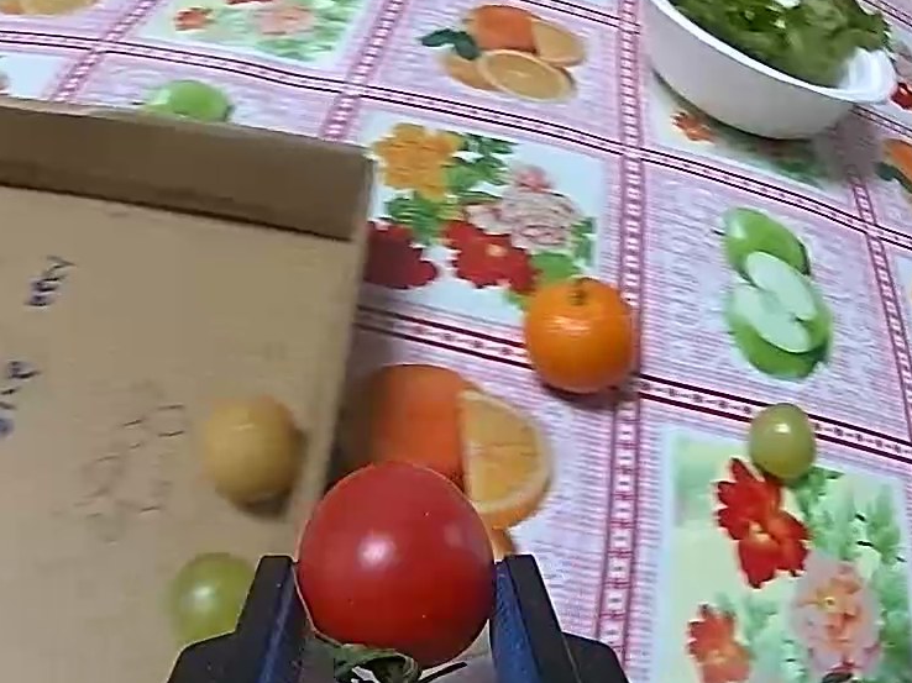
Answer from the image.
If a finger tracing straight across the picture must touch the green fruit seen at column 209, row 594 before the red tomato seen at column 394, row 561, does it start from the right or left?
left
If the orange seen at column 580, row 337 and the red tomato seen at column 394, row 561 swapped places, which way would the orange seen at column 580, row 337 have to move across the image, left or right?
left
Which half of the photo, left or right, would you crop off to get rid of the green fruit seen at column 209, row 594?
left
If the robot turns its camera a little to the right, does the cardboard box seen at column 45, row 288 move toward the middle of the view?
no
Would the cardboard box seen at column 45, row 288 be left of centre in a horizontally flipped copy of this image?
no
